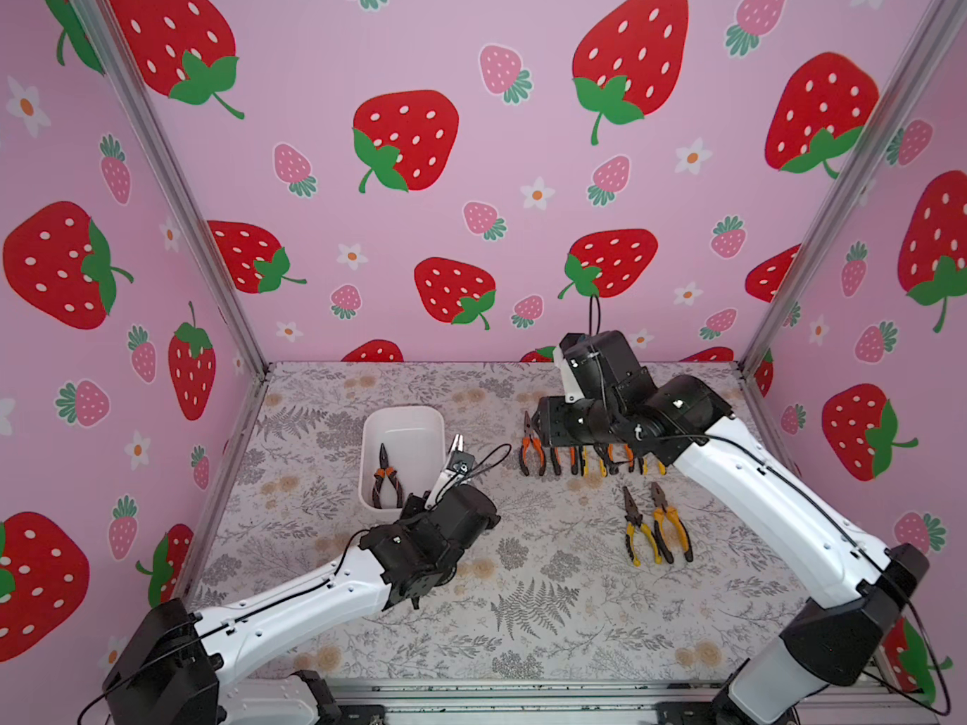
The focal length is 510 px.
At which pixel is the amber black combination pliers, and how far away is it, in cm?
(662, 512), 97.3 cm
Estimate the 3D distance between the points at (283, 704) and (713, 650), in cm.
65.1
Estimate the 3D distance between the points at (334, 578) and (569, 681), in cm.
49.2
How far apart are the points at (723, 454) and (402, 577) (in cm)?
34.6
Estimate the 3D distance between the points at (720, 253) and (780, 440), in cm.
44.2
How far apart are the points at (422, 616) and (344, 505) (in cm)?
27.0
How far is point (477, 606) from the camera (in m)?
0.878
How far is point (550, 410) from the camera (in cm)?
65.2
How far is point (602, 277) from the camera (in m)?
1.091
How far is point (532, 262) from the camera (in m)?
1.068
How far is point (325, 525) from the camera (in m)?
0.974
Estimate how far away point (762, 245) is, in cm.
103.7
